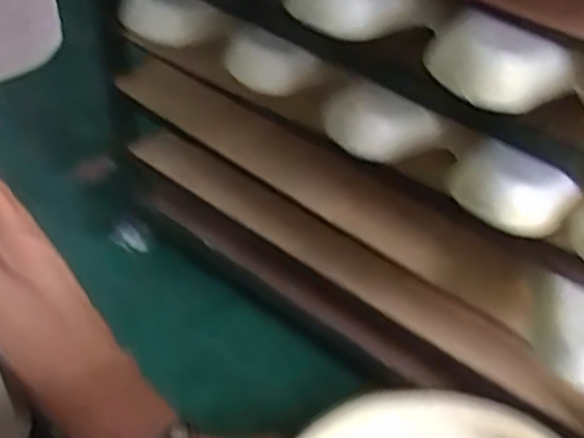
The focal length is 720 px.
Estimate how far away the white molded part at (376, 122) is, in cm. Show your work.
Edges: (331, 94), (436, 146)
Real size ~ 16.3 cm
Size in the image = sqrt((436 - 331)**2 + (146 - 94)**2) = 117 px
Distance = focal length * real size / size in the image = 720 * 16.3 / 117 = 100.3 cm
